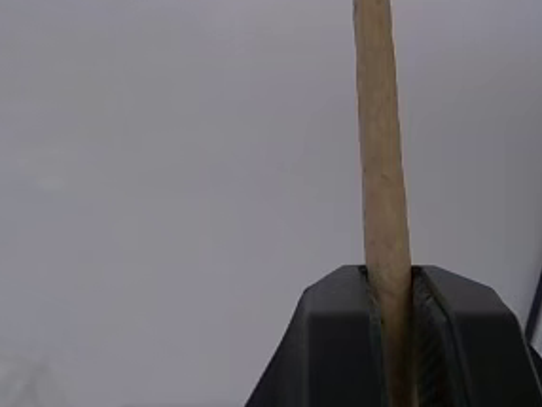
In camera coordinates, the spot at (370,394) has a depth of 6.5 centimetres.
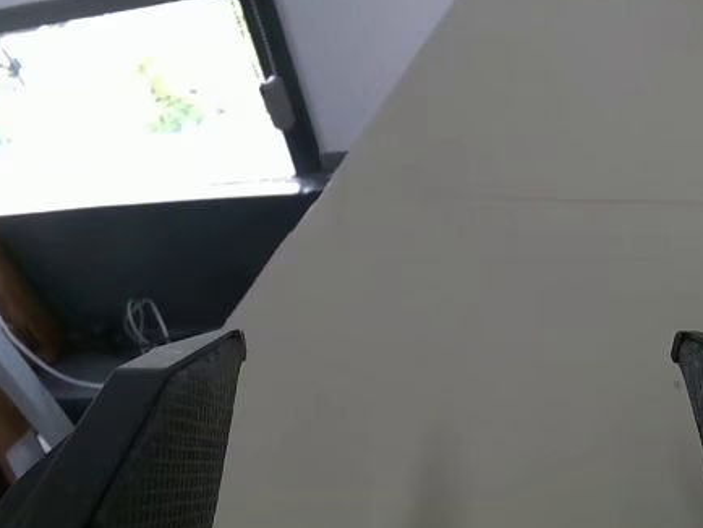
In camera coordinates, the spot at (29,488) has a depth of 6.2 centimetres.
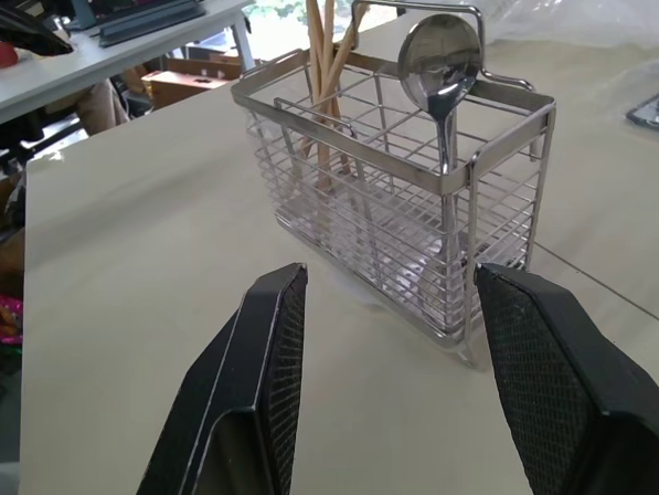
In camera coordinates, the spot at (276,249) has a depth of 38.9 centimetres.
